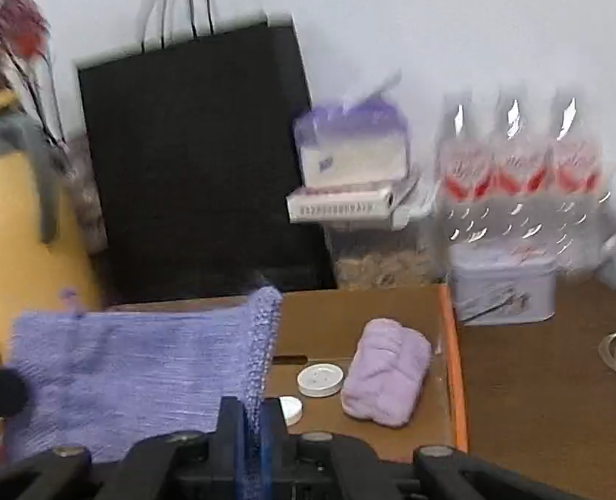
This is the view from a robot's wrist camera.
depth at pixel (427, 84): 57.8 cm
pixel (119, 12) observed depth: 61.8 cm
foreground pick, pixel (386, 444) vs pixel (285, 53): pixel (386, 444)
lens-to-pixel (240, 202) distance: 56.4 cm
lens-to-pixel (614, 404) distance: 36.8 cm
